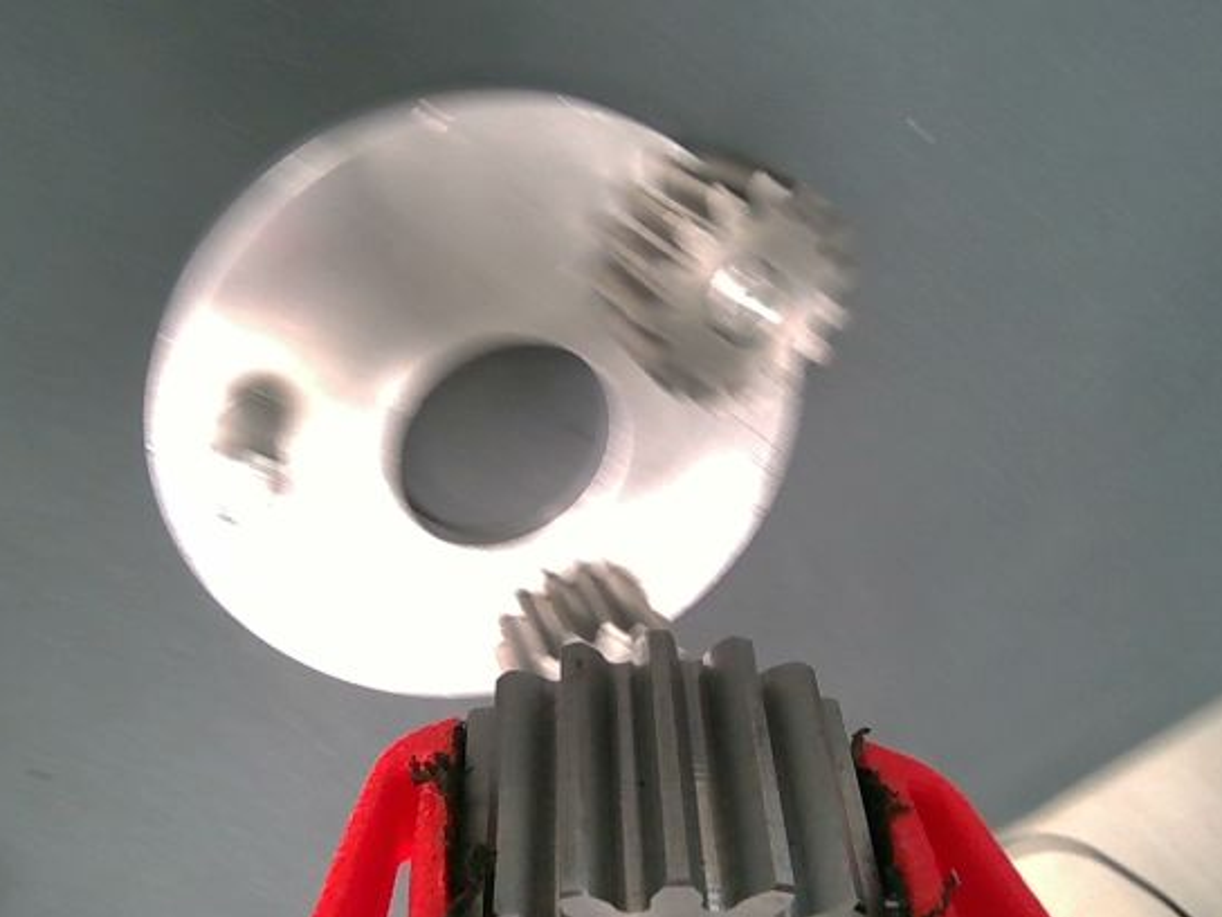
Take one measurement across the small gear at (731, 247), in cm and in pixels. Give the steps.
True size ≈ 4.1 cm
Opposite edges: (699, 398), (749, 167)
Apparent size = √((749 − 699)² + (398 − 167)²) = 236 px
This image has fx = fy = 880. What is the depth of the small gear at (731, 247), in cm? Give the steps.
Depth = focal length × true size / apparent size = 880 × 4.1 / 236 = 15.3 cm
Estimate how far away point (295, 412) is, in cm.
16.9
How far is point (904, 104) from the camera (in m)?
0.19
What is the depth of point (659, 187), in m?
0.16
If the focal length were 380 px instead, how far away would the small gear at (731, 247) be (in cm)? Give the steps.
Depth = focal length × true size / apparent size = 380 × 4.1 / 236 = 6.6 cm
